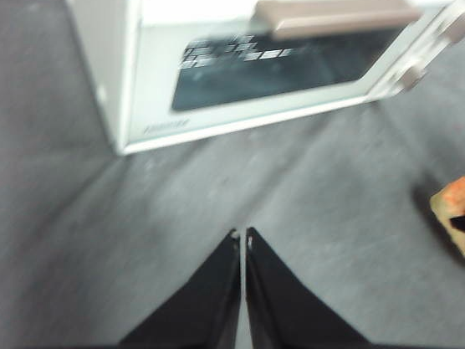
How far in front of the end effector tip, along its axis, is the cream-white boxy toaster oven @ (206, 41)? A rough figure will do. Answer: 16 cm along the approach axis.
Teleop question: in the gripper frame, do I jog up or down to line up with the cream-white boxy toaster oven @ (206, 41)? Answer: Shift up.
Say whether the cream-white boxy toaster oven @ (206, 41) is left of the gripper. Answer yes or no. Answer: yes
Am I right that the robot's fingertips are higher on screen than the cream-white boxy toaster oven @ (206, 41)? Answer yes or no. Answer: No.
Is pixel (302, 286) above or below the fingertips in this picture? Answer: Pixel (302, 286) appears below the fingertips in the picture.
